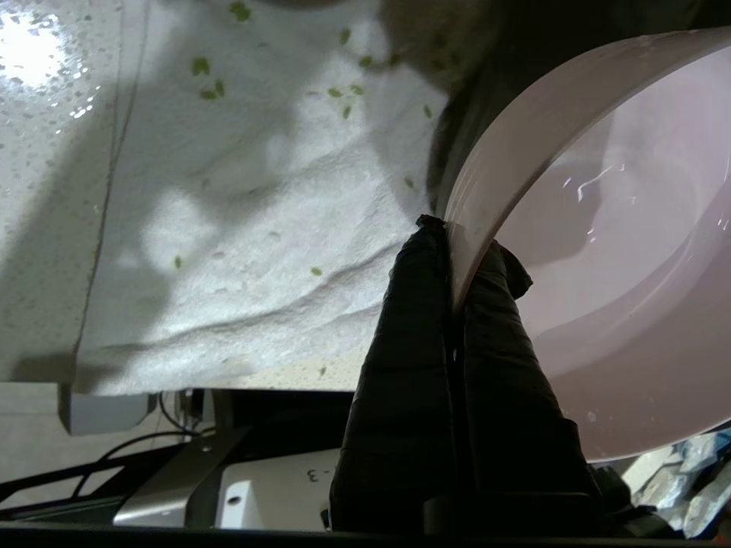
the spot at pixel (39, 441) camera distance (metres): 1.230
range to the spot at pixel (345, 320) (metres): 0.404
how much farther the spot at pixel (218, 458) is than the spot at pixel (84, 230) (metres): 0.133
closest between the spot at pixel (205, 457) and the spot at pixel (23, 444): spot at pixel (205, 457)
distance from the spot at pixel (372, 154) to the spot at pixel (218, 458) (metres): 0.289
